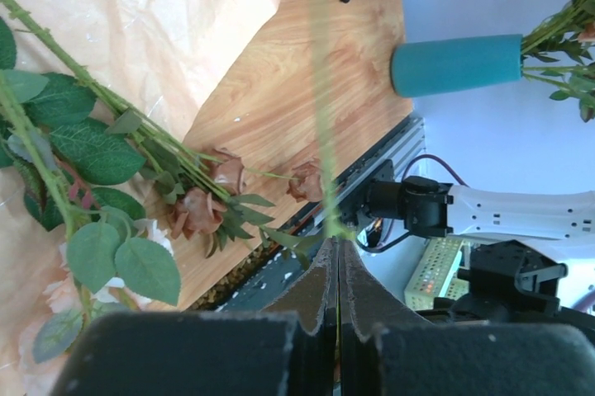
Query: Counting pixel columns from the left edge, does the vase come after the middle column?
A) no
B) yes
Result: B)
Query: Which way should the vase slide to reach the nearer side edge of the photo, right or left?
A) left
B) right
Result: B)
